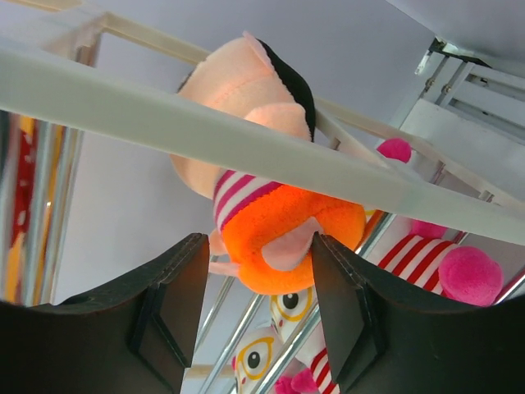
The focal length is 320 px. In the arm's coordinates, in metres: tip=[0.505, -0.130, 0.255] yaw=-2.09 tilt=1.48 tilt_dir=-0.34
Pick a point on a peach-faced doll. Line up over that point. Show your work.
Peach-faced doll: at (279, 230)
Going straight down, the gripper lands at: (283, 242)
Error right in the image ≈ 0.001 m
Error up in the image ≈ 0.004 m
Image right, in the arm's axes = (cos(yaw), sin(yaw)) = (cos(-2.09), sin(-2.09)) = (-0.496, -0.868)
Image up, in the arm's axes = (-sin(yaw), cos(yaw)) = (0.868, -0.496)
Move = error right × image right + error up × image up = 0.001 × (-0.496, -0.868) + 0.004 × (0.868, -0.496) = (0.003, -0.003) m
Goal = tip + move = (0.505, -0.130) + (0.003, -0.003) = (0.508, -0.133) m
Length of the move = √(0.003² + (-0.003)²) = 0.004 m
Lined up to begin with (within 0.02 m)? 0.004 < 0.02, so yes
